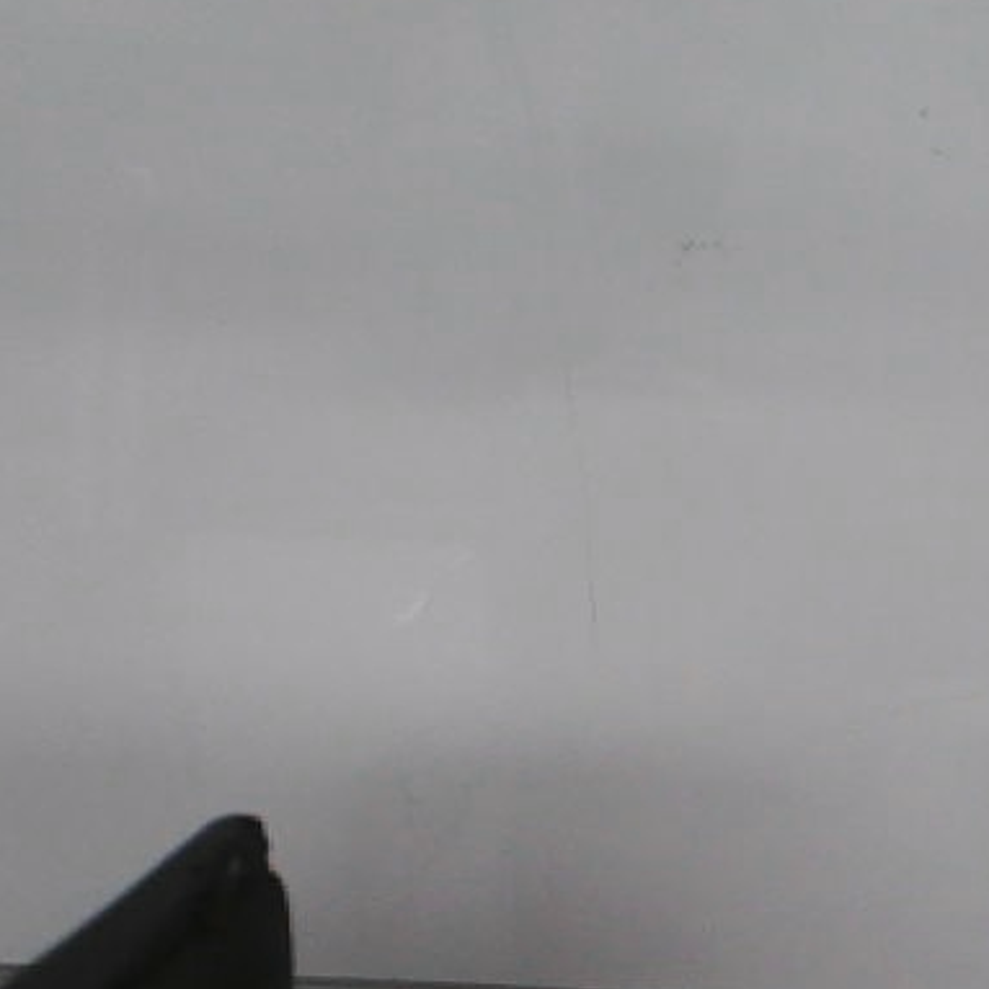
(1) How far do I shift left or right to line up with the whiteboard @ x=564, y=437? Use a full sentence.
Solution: To be in line with the whiteboard @ x=564, y=437, the fingertips should slide 2.1cm left.
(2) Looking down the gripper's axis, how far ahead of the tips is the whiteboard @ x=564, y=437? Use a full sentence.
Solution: Ignoring sideways offset, the whiteboard @ x=564, y=437 is ahead of the fingertips along the approach axis by 19.5cm.
